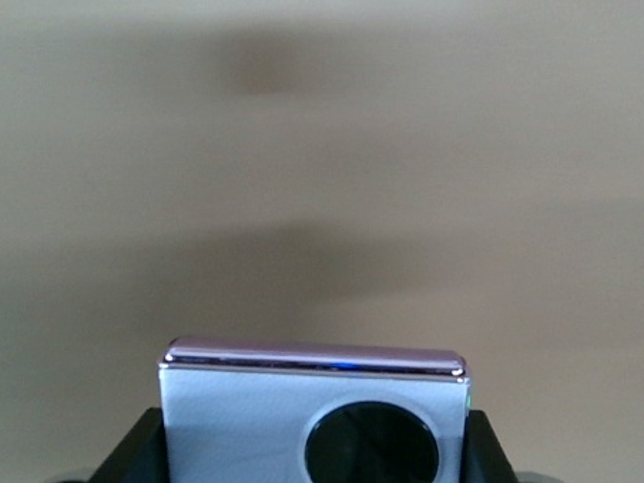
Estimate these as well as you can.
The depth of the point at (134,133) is 10 inches.
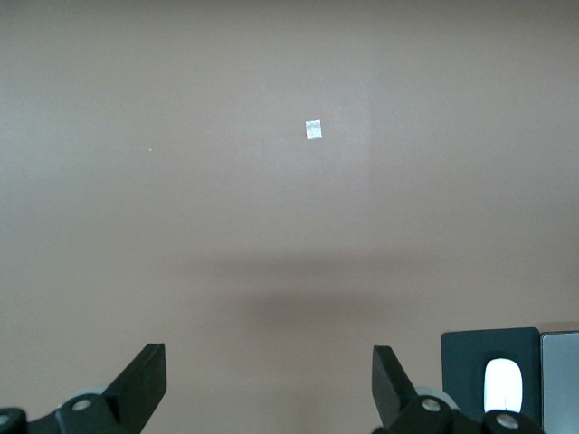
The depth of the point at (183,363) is 25 inches.
